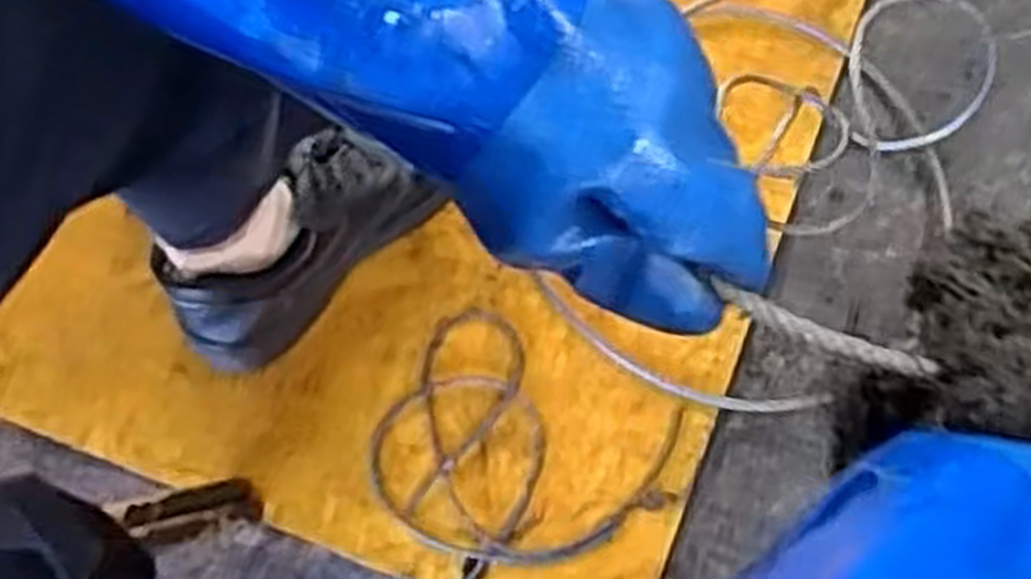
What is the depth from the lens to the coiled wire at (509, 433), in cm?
80.7
